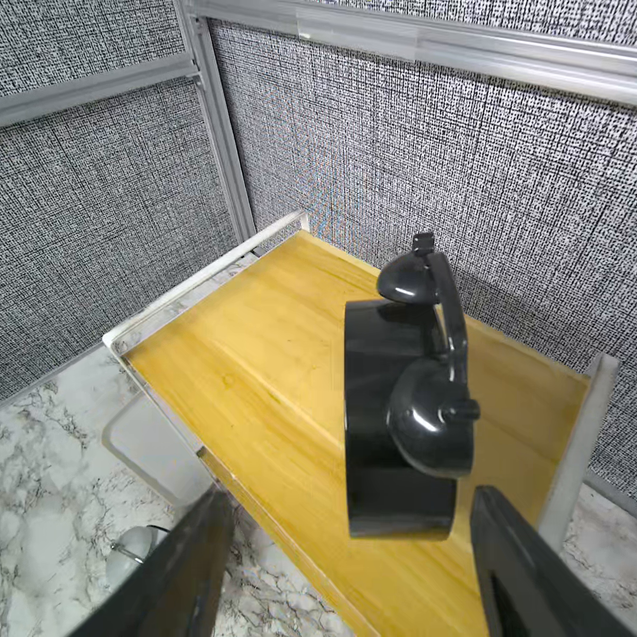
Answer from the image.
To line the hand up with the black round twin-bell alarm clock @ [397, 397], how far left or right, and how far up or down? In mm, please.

Shift it 17 mm right and 1 mm up.

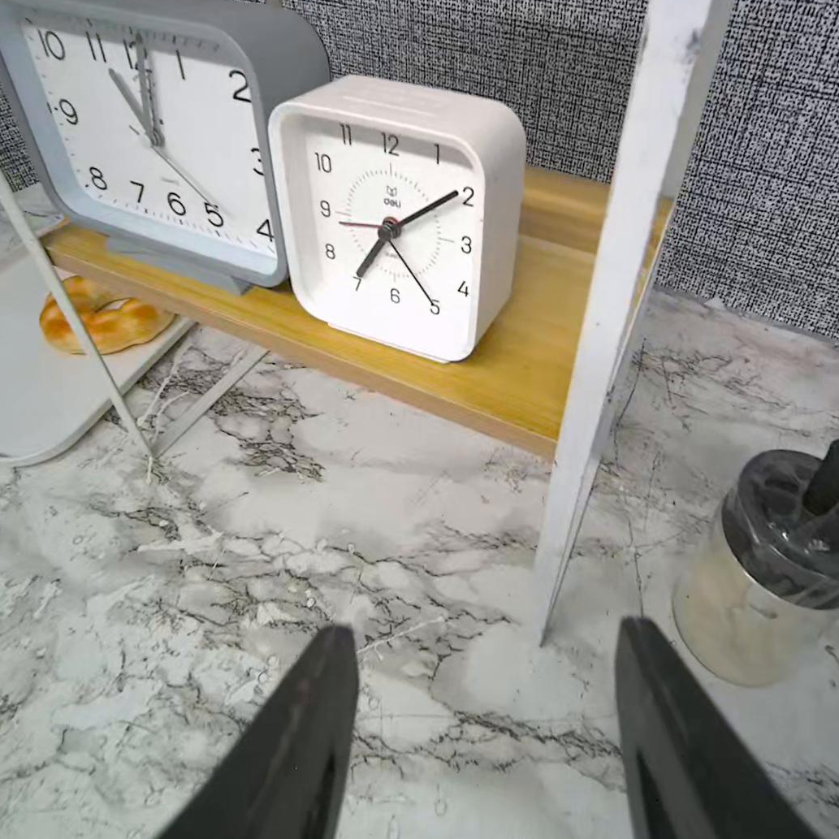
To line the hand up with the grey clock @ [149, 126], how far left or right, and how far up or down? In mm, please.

Shift it 145 mm left and 63 mm up.

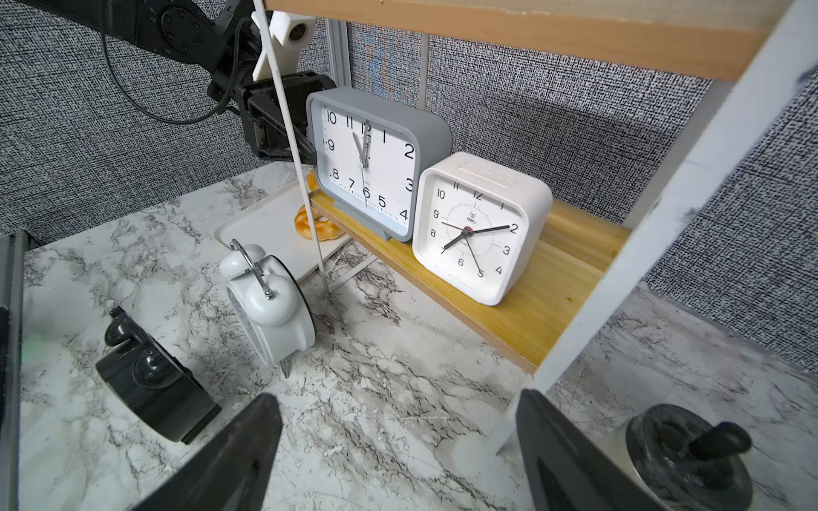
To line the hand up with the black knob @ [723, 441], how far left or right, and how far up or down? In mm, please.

Shift it 206 mm right and 97 mm down.

